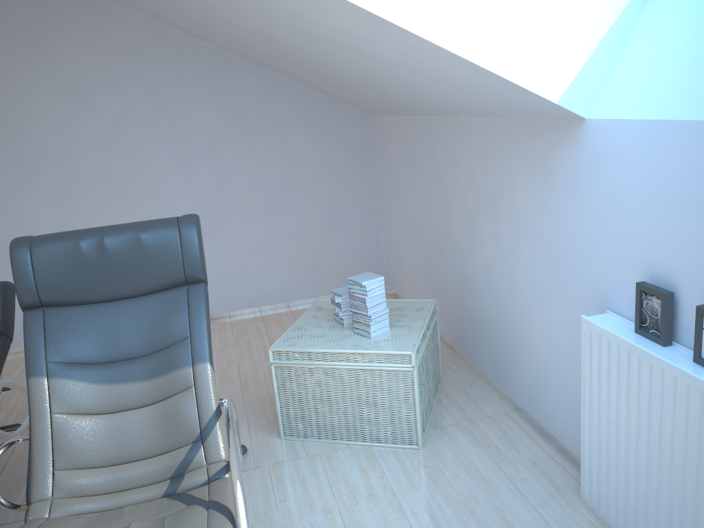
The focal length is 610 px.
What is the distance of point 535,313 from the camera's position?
2.86m

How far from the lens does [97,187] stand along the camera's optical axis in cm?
461

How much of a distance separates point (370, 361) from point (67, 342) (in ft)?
4.29

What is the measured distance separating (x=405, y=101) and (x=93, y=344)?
7.18ft

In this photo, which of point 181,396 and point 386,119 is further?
point 386,119

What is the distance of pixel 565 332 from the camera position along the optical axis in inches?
104

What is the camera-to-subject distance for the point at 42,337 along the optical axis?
2356 millimetres

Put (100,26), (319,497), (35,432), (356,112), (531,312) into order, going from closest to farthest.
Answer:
(35,432) → (319,497) → (531,312) → (100,26) → (356,112)

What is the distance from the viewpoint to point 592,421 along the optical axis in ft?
7.58

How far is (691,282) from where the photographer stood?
1.88 m

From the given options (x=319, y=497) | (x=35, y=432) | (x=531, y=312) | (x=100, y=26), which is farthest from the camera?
(x=100, y=26)

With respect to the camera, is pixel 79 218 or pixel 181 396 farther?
pixel 79 218

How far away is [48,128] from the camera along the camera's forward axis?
4.44 meters

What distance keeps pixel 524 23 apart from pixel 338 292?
1613 millimetres

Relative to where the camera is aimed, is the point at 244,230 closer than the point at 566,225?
No

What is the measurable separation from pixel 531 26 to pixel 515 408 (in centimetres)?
195

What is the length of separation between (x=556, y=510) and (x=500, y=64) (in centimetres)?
174

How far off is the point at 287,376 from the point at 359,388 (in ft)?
1.23

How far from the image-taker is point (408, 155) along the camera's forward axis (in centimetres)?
430

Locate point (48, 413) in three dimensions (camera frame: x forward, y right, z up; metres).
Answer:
(2.23, -1.11, -0.55)

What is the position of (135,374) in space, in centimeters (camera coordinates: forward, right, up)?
(237, -84, -43)

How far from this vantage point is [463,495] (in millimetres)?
2579

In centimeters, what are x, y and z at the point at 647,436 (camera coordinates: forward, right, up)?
(201, 97, -57)
